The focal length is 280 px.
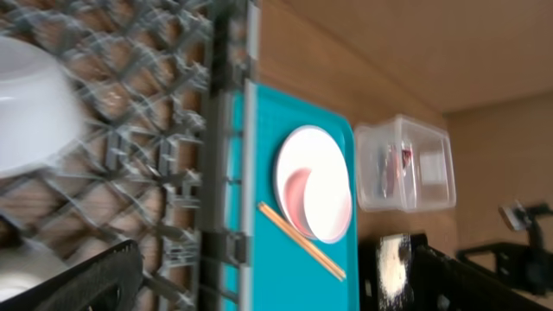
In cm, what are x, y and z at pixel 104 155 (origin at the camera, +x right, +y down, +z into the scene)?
(-17.3, -0.1, 27.8)

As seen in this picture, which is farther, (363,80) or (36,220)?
(363,80)

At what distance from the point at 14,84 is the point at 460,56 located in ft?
2.65

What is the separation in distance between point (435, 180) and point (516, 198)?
433mm

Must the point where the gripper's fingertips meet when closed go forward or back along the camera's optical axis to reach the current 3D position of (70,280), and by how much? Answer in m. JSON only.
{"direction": "back", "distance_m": 0.031}

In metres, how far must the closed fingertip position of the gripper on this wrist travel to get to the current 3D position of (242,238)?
0.19

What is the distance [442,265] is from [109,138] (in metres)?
0.30

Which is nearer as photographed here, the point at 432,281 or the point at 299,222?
the point at 432,281

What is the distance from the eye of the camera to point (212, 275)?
301 millimetres

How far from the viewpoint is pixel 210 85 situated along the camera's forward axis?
356mm

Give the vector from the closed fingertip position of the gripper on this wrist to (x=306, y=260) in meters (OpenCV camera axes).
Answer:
(0.049, 0.140, 0.372)

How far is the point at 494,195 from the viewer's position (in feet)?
3.23

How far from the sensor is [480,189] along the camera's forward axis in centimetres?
101.4

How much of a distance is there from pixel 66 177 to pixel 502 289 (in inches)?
12.23

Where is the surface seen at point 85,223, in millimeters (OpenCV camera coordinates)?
(-183, 64, 266)

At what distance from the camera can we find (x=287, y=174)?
1.473 ft

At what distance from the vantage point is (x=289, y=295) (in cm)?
43.4

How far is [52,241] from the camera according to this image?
0.25 meters

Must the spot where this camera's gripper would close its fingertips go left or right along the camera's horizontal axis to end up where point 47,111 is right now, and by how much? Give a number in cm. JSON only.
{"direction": "left", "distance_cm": 13.8}

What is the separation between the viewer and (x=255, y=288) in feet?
1.28

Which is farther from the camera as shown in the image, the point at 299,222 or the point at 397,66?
the point at 397,66

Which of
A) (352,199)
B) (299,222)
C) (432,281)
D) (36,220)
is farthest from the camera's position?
(352,199)

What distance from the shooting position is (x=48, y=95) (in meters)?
0.17

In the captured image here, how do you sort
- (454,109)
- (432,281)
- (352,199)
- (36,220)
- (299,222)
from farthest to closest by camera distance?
(454,109), (352,199), (299,222), (36,220), (432,281)

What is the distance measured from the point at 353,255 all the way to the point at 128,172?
1.422 feet

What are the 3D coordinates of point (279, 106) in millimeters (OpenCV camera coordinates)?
(3, -83, 467)

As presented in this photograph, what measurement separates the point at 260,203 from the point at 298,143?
120 millimetres
